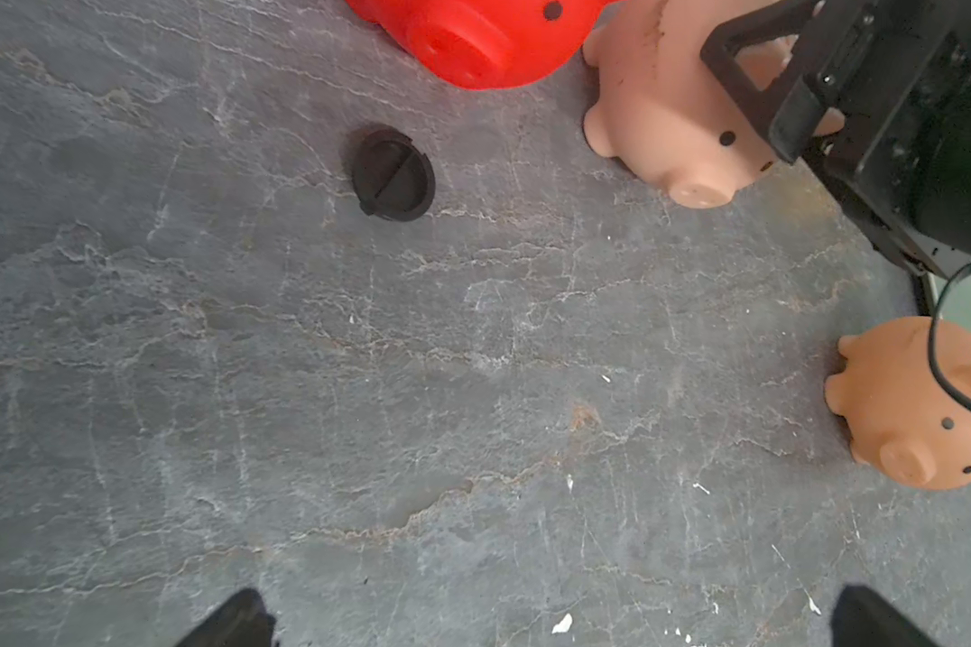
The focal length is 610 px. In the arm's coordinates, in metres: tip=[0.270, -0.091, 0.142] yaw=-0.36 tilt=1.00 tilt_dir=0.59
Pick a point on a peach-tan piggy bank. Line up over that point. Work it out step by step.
Peach-tan piggy bank: pixel (910, 406)
Where the gripper would land: (262, 523)
Offset right in the image: about 0.389 m
Offset up in the image: about 0.046 m
Image right, in the arm's axes = (cos(yaw), sin(yaw)) = (cos(-0.36), sin(-0.36)) = (0.936, -0.352)
Image up, in the arm's axes = (-sin(yaw), cos(yaw)) = (0.352, 0.936)
Move = offset right * image right + offset up * image up = 0.389 * (0.936, -0.352) + 0.046 * (0.352, 0.936) = (0.380, -0.094) m
Target = tip + move = (0.270, -0.091) + (0.380, -0.094) = (0.650, -0.185) m
Length of the move = sqrt(0.380^2 + (-0.094)^2) = 0.391 m
Already lined up (within 0.02 m)? 0.391 >= 0.02, so no
